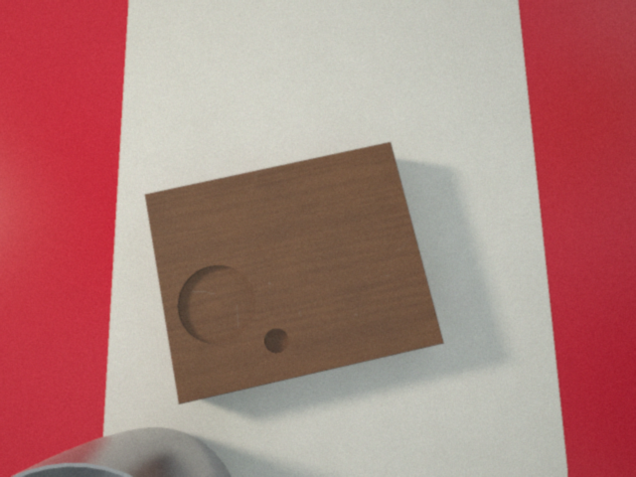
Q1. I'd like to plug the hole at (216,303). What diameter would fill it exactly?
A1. 4.3 centimetres.

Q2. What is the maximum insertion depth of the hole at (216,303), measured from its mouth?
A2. 0.3 centimetres.

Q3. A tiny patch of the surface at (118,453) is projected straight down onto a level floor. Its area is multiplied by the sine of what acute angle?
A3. 1°.

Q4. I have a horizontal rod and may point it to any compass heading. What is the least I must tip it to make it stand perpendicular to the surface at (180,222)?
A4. 90°.

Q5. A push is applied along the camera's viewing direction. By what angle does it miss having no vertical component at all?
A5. 80°.

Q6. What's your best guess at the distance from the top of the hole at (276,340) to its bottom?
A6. 0.5 centimetres.

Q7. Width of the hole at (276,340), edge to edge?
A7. 1.3 centimetres.

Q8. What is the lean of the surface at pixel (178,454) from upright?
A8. 4°.

